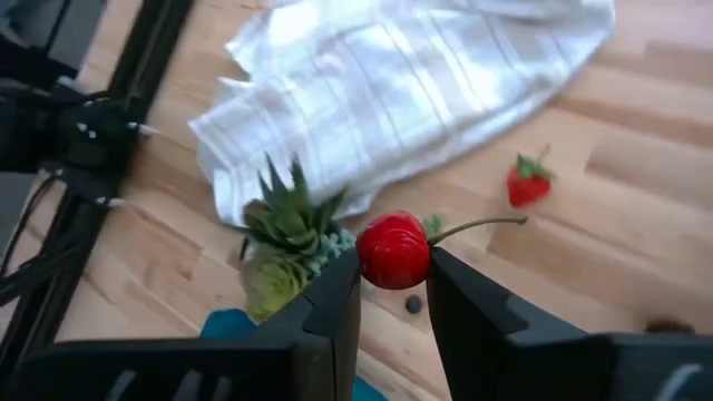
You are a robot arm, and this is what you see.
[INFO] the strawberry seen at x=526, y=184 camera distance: 283 mm
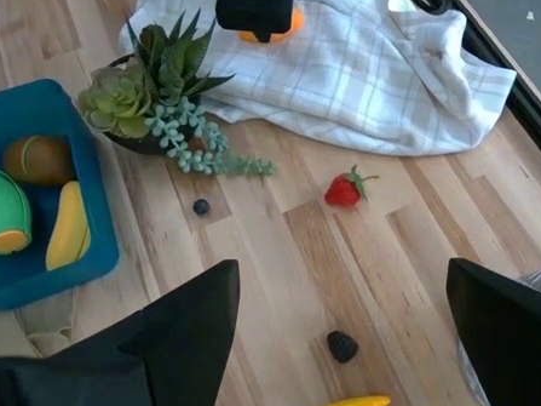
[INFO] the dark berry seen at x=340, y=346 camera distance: 324 mm
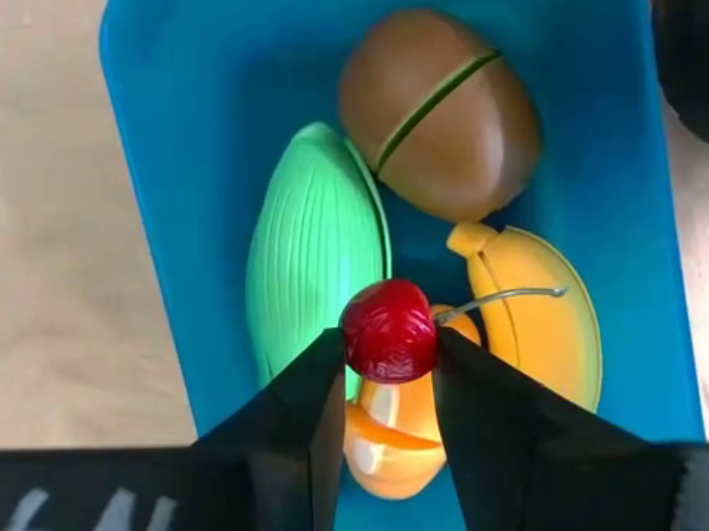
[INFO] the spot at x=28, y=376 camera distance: 219 mm
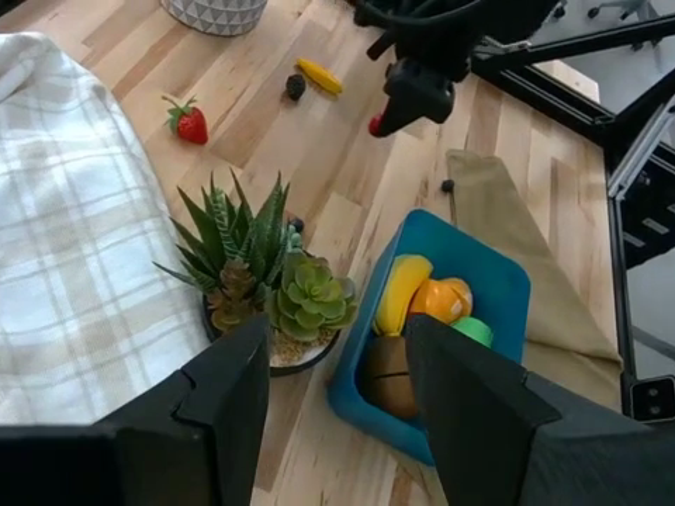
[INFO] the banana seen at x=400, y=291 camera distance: 402 mm
